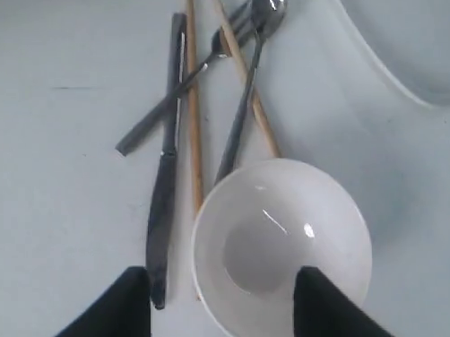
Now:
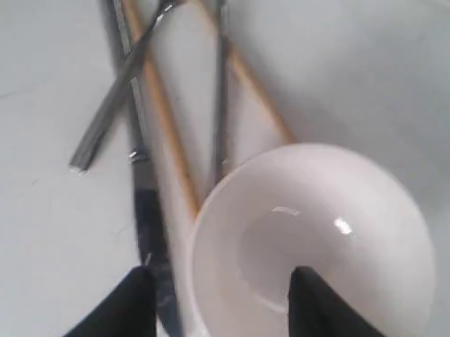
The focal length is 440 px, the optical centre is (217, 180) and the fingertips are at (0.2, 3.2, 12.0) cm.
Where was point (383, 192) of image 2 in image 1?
[342, 203]
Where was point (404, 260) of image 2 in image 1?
[351, 262]
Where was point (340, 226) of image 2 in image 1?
[307, 230]
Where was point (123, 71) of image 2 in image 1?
[173, 91]
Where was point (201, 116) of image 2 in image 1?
[220, 134]
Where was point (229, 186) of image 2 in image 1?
[227, 185]
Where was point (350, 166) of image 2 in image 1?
[322, 180]
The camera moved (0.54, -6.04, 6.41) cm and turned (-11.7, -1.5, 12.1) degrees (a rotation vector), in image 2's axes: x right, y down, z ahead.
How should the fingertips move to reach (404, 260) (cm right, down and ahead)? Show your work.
In image 1: (351, 262)
Lens distortion: small
Without the rotation = (351, 262) rotated by (11.7, 1.5, -12.1) degrees = (367, 141)
Parallax in y = 141 - 260 = -119 px
Pixels from centre = 141 - 180 = -39 px
Depth = (focal length * move down - pixels from centre * move ahead) / parallax = (440 * (-6.04) - (-39) * 6.41) / (-119) = (-2657.6 - (-249.99)) / (-119) = -2407.61 / (-119) = 20.2 cm
Right of the camera = (x - centre x) * depth / focal length = (404 - 217) * 20.2 / 440 = 8.6 cm
Down from the camera = (y - centre y) * depth / focal length = (260 - 180) * 20.2 / 440 = 3.7 cm
From the fingertips = (right, down, depth) - fingertips = (8.6, 3.7, 20.2) - (0.2, 3.2, 12.0) = (8.4, 0.5, 8.2) cm
If I closed now, would that point be between the fingertips? no
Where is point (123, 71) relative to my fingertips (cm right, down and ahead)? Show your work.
In image 1: (173, 91)
Lens distortion: small
Without the rotation = (173, 91) rotated by (11.7, 1.5, -12.1) degrees = (154, 4)
Parallax in y = 4 - 71 = -67 px
Pixels from centre = 4 - 180 = -176 px
Depth = (focal length * move down - pixels from centre * move ahead) / parallax = (440 * (-6.04) - (-176) * 6.41) / (-67) = (-2657.6 - (-1128.16)) / (-67) = -1529.44 / (-67) = 22.8 cm
Right of the camera = (x - centre x) * depth / focal length = (123 - 217) * 22.8 / 440 = -4.9 cm
Down from the camera = (y - centre y) * depth / focal length = (71 - 180) * 22.8 / 440 = -5.6 cm
From the fingertips = (right, down, depth) - fingertips = (-4.9, -5.6, 22.8) - (0.2, 3.2, 12.0) = (-5.1, -8.8, 10.8) cm
If I closed now, would that point be between the fingertips? no
